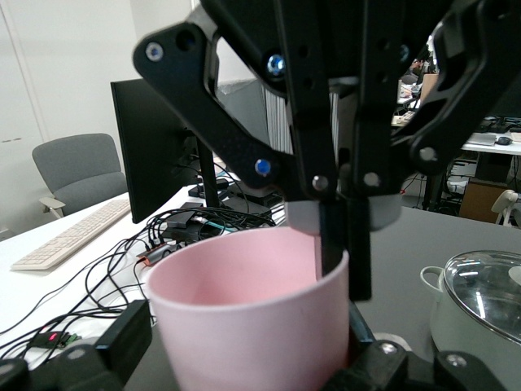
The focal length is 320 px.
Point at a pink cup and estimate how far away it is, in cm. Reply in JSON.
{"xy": [248, 321], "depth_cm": 9.0}
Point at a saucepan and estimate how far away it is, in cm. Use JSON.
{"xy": [476, 289], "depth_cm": 49.4}
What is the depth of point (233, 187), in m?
1.188
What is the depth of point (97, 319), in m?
0.666
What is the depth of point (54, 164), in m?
1.721
